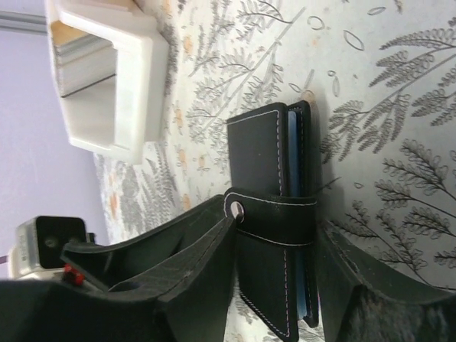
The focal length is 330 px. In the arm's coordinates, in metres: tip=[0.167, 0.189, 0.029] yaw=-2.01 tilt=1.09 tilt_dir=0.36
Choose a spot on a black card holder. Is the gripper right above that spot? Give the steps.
Black card holder: at (276, 226)
Where the gripper would land: (274, 228)
Offset right in the image ≈ 0.010 m
Offset up in the image ≈ 0.005 m
Image right, in the arm's axes = (cos(yaw), sin(yaw)) = (cos(-2.01), sin(-2.01)) = (-0.425, -0.905)
Image up, in the arm's axes = (-sin(yaw), cos(yaw)) = (0.905, -0.425)
Move = offset right × image right + offset up × image up = 0.010 × (-0.425, -0.905) + 0.005 × (0.905, -0.425) = (0.000, -0.011) m
Goal = tip + move = (0.167, 0.189) + (0.000, -0.011) = (0.167, 0.178) m
Distance to move = √(0.000² + (-0.011)²) = 0.011 m
Lined up (within 0.02 m)? 0.011 < 0.02, so yes
